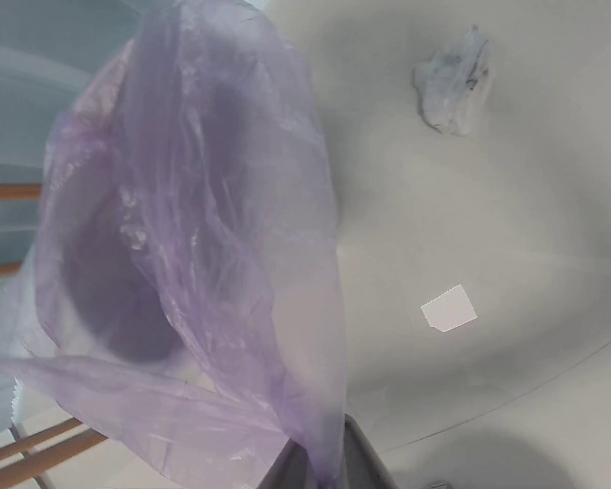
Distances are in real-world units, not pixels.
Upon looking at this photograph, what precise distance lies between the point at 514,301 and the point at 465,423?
7.15 inches

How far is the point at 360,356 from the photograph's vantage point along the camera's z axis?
31.9 cm

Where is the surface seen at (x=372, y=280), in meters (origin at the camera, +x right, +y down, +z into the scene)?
(0.083, 0.044, 0.319)

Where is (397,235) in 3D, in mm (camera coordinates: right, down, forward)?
(111, -13, 312)

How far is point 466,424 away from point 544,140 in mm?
386

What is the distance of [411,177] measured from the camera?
12.07 inches

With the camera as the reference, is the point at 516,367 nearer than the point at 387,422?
Yes

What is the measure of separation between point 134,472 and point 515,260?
1039 mm

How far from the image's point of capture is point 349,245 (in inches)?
13.10

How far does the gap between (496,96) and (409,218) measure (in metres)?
0.20

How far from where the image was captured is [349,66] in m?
0.33

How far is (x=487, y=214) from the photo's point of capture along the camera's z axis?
0.879 ft

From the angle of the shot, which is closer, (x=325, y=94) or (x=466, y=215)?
(x=466, y=215)

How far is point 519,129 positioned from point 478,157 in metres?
0.07

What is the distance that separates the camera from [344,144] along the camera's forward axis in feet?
1.10

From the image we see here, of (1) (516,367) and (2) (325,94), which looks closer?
(1) (516,367)

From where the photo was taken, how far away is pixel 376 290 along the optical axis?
1.039 ft

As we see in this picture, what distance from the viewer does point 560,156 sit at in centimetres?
23.1

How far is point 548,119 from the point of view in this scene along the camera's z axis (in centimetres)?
23.7

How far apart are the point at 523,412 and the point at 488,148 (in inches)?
13.79

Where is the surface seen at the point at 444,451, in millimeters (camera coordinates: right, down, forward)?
(199, 294, 277)
